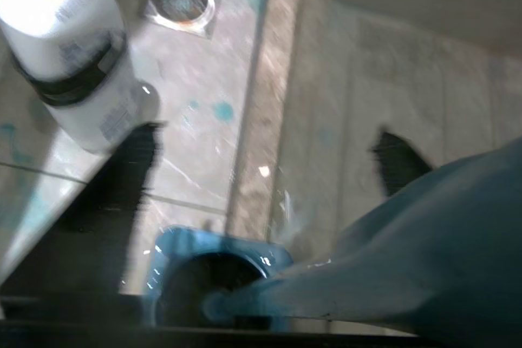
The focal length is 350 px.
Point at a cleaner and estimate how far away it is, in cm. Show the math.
Position in the image: (64, 61)
Endpoints: (18, 69), (125, 22)
Apparent size = √((125 − 18)² + (69 − 22)²) = 117 px
Physical size ≈ 9.1 cm
Distance = focal length × physical size ÷ apparent size = 350 × 9.1 ÷ 117 = 27.2 cm
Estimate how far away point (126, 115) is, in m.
0.402
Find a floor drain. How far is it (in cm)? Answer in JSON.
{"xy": [182, 1], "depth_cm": 52.2}
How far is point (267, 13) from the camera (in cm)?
49.0
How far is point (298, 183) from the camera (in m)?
0.446
